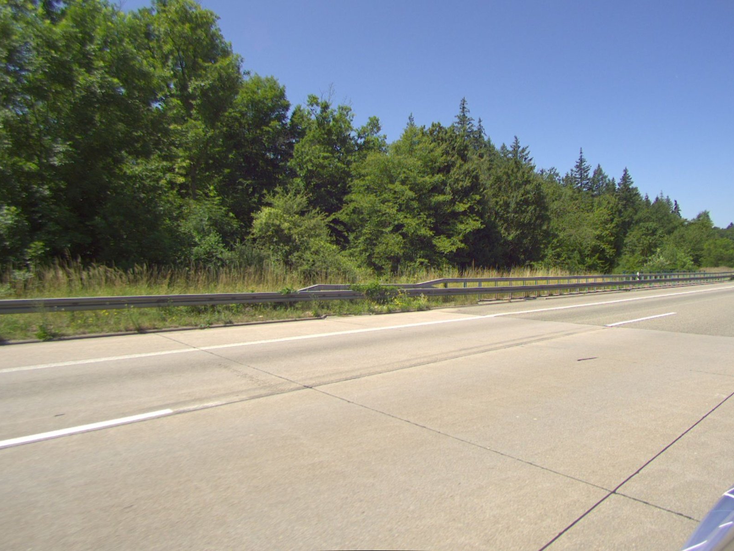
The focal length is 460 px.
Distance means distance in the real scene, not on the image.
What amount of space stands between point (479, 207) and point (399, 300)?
1334 centimetres

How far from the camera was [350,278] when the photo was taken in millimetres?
20835

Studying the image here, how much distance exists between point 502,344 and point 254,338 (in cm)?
552

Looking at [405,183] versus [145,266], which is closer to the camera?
[145,266]

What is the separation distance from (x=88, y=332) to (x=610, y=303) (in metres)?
20.8

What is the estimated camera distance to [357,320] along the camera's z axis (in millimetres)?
14454

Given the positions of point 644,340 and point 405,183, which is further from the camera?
point 405,183

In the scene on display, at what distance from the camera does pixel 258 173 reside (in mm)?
43084

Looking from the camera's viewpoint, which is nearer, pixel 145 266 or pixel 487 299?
pixel 145 266

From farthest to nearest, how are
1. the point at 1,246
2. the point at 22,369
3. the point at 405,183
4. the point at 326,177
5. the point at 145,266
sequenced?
the point at 326,177 > the point at 405,183 > the point at 145,266 > the point at 1,246 > the point at 22,369

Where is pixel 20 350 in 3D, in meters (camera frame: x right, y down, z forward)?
(-6.83, 1.41, 9.12)

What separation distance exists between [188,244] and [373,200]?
15.9m

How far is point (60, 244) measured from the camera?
14650mm

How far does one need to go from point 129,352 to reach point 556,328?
10107 millimetres

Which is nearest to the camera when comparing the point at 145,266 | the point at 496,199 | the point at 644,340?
the point at 644,340

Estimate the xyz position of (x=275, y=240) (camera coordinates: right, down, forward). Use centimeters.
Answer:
(-395, -147, 1990)

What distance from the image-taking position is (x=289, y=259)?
19839 mm

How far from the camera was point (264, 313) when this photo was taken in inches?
550

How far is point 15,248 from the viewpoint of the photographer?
14.5 metres

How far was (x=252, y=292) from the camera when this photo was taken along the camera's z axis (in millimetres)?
15995

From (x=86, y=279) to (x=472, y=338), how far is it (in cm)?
1265

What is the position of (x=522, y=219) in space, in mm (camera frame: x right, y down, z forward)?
(12887, -4450, 37323)

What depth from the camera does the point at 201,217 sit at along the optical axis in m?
24.2
